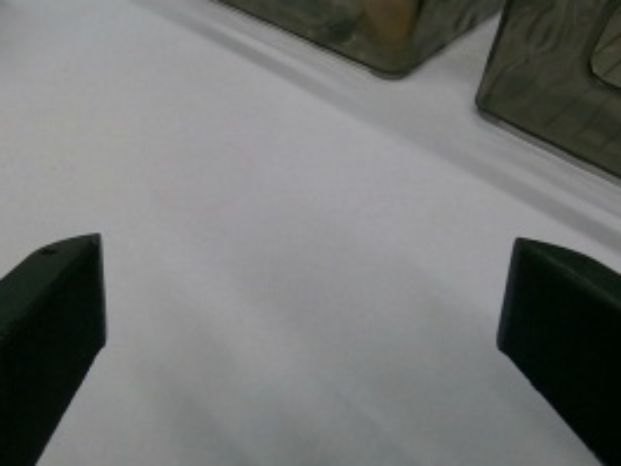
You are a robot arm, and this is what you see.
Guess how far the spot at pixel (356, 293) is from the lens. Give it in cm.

15.8

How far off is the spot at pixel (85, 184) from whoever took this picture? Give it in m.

0.186

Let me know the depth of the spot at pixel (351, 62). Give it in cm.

24.1

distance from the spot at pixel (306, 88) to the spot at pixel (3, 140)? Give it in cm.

13.3

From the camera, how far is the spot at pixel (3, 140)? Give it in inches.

8.0

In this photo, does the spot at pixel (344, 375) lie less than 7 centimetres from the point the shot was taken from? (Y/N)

N

